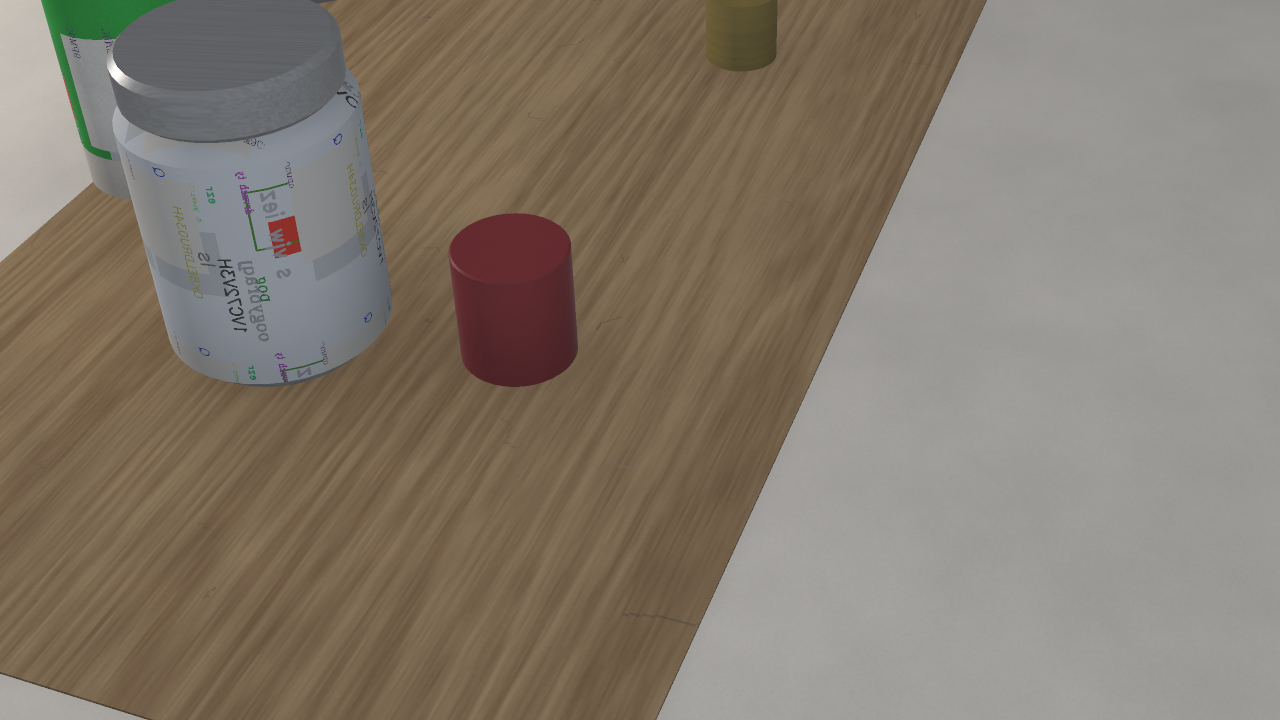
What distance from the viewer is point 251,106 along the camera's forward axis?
41.0cm

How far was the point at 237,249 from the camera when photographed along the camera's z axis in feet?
1.414

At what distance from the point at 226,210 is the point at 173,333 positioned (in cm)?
5.8

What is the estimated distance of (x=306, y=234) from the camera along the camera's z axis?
43.5 centimetres

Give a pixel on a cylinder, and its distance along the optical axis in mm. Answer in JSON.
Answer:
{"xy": [514, 299], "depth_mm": 445}

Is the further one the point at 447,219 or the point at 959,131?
the point at 959,131

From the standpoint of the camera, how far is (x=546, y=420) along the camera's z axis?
0.453m

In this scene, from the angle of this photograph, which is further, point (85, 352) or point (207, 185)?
point (85, 352)

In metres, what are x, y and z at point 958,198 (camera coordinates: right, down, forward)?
(0.104, -0.053, 0.534)

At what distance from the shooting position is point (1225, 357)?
46.7 centimetres

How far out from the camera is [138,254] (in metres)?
0.522

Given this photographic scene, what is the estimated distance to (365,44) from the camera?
628 mm

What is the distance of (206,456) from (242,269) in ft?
0.174

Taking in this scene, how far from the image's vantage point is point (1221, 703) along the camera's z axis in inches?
14.60

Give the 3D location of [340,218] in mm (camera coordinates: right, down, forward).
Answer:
(-81, -38, 442)

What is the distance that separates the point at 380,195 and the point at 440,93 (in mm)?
68

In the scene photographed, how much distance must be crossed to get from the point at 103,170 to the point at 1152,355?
1.114 ft

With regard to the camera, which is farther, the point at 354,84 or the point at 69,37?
the point at 69,37
